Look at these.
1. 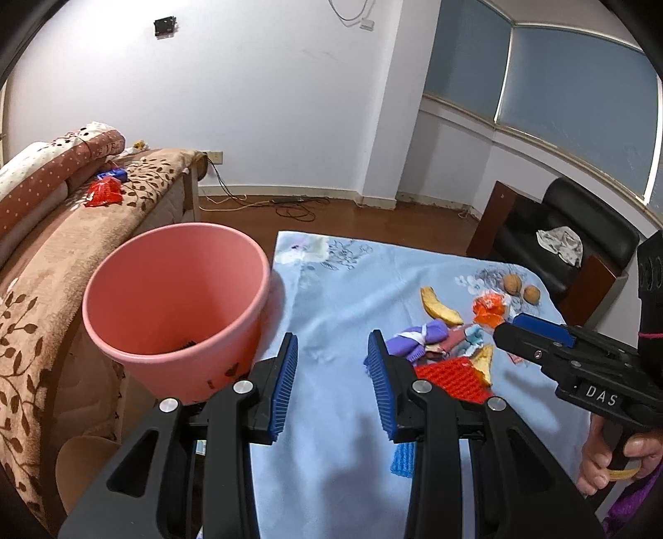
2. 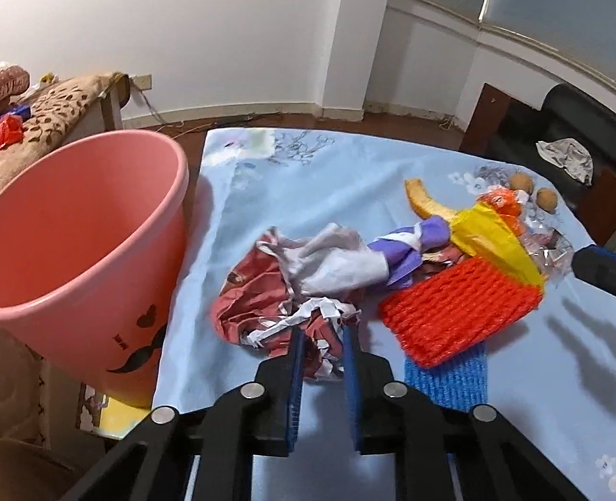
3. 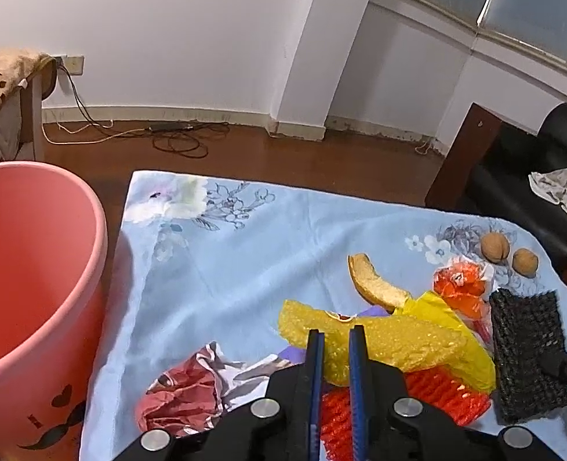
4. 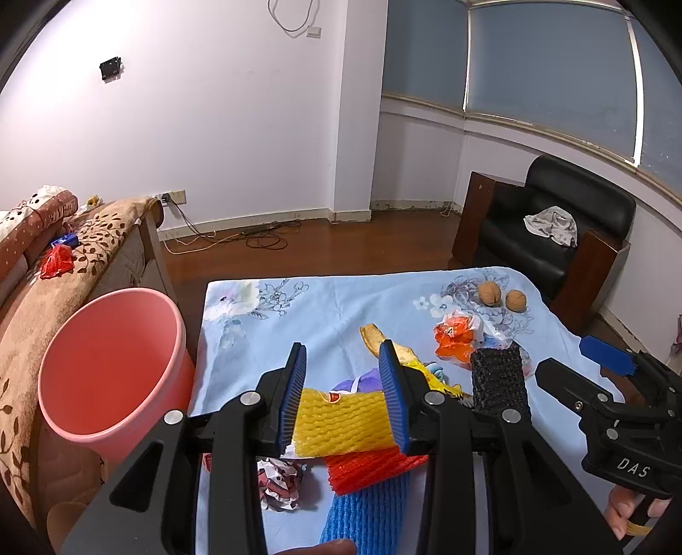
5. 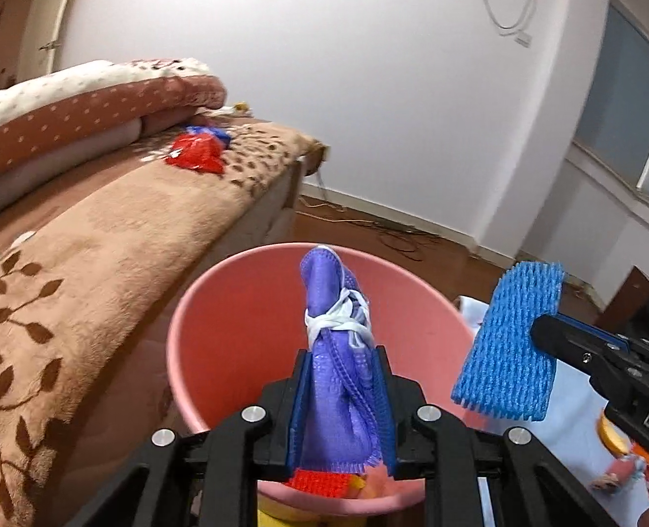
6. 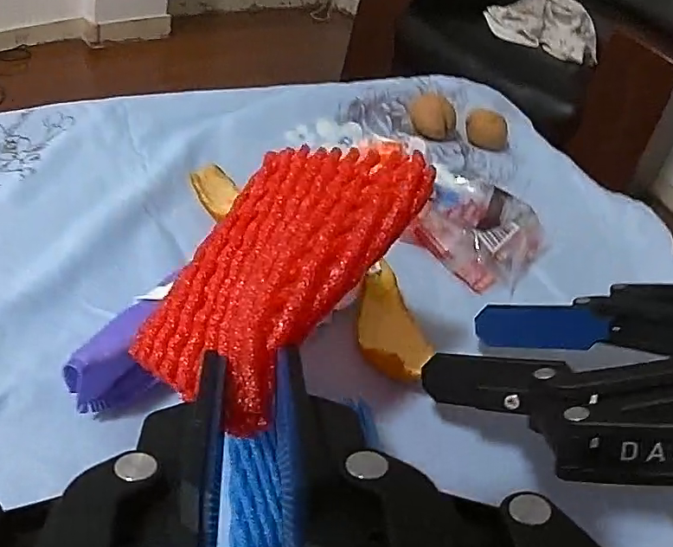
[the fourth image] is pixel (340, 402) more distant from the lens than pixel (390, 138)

no

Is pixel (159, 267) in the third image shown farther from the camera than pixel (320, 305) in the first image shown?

no

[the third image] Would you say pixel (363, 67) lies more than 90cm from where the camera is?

yes

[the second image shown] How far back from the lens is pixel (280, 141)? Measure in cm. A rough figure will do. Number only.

30

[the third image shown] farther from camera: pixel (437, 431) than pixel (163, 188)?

no

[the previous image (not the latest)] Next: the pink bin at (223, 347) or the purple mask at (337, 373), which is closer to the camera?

purple mask

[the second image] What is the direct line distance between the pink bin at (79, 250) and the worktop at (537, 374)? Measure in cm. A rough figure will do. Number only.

46

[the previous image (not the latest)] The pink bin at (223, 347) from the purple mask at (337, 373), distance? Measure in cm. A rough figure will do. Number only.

15

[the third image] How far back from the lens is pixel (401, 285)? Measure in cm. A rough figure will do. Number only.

31

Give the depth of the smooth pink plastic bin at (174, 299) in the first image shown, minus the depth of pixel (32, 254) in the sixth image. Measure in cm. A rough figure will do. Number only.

11

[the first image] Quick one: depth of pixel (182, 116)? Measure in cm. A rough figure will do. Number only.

120

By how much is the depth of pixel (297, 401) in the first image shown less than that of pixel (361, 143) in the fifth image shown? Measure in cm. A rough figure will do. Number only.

135

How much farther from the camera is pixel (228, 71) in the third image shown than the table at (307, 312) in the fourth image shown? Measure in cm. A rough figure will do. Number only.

129

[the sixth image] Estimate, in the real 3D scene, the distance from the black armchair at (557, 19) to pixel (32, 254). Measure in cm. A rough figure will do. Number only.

150

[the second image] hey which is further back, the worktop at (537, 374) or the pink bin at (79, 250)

pink bin

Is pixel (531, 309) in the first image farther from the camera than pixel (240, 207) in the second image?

yes

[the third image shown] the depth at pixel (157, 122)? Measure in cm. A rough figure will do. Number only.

160

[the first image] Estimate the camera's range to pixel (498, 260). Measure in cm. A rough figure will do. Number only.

121

